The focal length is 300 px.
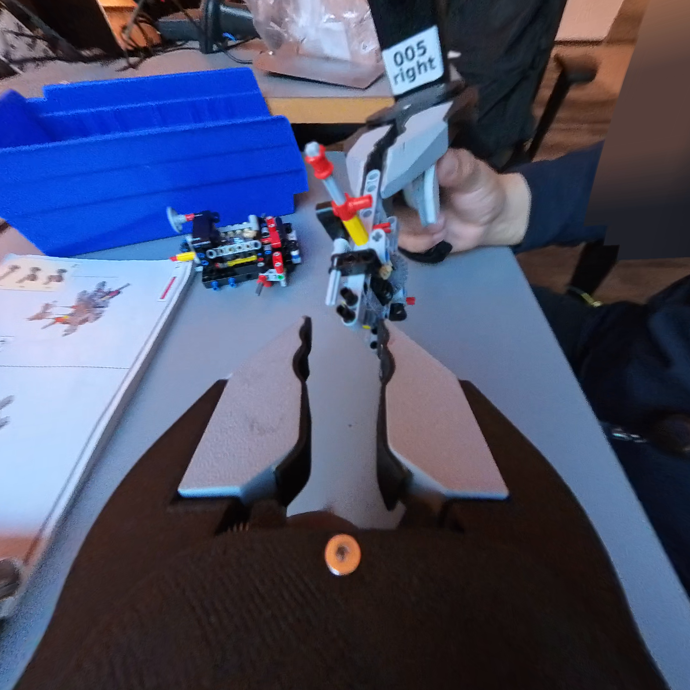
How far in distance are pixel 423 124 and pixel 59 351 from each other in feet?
1.018

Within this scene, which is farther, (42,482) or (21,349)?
(21,349)

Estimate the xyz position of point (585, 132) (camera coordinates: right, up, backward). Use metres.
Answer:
(1.928, 1.700, -2.381)

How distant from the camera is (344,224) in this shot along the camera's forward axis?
0.415ft

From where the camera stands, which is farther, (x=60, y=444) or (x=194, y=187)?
(x=194, y=187)

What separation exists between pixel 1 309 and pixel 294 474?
0.356 meters

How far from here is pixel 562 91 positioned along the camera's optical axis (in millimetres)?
829

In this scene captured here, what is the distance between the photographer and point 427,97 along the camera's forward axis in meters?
0.205

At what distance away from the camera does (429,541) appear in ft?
0.167

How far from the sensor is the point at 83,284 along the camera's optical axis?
0.935ft

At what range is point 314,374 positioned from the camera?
227 mm

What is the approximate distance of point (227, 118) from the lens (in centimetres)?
42.7

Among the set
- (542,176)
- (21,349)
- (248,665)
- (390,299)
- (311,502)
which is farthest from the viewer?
(542,176)

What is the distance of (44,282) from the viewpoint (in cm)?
28.6

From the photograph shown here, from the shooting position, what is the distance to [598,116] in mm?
2576

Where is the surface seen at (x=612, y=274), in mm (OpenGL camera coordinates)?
(1192, 310, -1316)

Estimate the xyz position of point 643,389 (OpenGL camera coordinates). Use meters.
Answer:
(0.238, -0.036, -0.235)

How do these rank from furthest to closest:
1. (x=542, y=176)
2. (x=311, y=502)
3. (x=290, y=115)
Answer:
1. (x=290, y=115)
2. (x=542, y=176)
3. (x=311, y=502)

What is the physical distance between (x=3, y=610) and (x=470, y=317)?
0.334 meters

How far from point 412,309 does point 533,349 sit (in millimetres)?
102

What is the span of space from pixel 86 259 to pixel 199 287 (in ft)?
0.435

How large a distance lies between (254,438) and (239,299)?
225 millimetres

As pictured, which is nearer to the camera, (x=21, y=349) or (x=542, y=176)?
(x=21, y=349)
